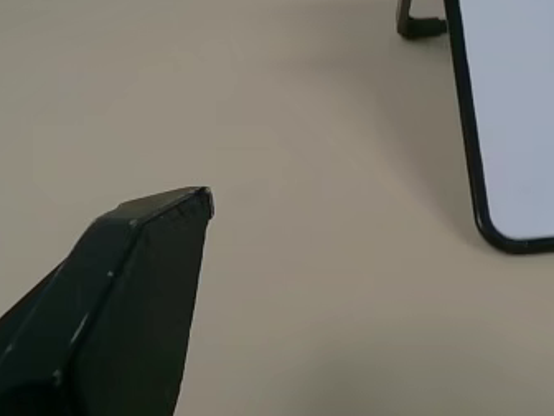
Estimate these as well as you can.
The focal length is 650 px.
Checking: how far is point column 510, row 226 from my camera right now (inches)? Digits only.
8.9
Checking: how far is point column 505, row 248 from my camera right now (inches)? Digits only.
8.9
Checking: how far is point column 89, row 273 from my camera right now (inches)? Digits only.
2.8
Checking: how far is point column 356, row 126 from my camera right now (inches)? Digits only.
11.8
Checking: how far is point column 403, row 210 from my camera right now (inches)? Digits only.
10.0
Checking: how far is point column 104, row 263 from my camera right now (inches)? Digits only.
2.8
